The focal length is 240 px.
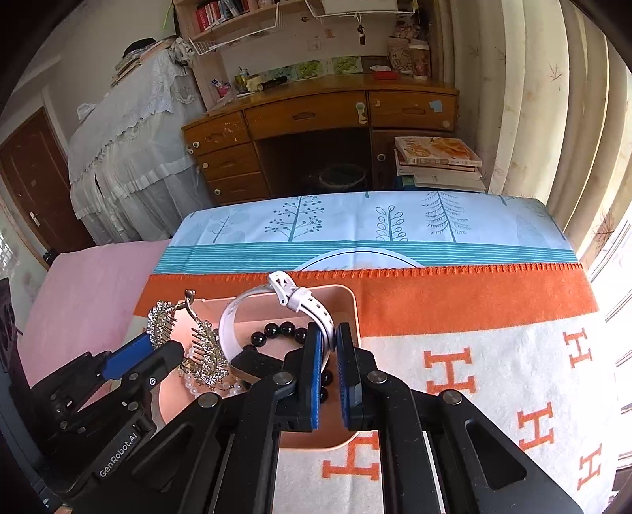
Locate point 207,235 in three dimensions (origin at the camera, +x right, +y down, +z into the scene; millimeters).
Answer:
(-195, -60, 358)

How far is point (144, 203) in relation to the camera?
110.5 cm

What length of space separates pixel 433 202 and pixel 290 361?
12.38 inches

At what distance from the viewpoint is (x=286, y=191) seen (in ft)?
4.04

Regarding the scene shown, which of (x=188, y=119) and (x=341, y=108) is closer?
(x=341, y=108)

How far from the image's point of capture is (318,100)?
0.74m

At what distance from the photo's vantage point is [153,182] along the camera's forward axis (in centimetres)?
98.1

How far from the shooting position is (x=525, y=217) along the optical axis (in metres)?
0.27

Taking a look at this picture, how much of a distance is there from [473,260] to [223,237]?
34.6cm

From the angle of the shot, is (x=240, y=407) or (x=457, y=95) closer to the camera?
(x=240, y=407)

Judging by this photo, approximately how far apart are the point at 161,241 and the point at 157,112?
2.629 feet

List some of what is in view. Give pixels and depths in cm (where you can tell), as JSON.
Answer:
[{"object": "white watch", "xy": [252, 312], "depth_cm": 22.8}, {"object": "gold leaf hair comb", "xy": [205, 348]}, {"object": "pink tray", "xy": [351, 308], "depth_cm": 19.3}, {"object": "black bead bracelet", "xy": [276, 330]}, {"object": "blue tree-print cloth", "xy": [375, 225], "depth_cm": 30.6}]

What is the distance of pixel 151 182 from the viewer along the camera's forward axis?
983 mm

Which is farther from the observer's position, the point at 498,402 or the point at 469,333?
the point at 469,333

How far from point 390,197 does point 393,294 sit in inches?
6.66

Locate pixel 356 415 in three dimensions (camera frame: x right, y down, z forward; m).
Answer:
(0.010, 0.046, 0.069)

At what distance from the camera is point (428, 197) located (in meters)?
0.33

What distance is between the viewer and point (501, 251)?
0.25 metres
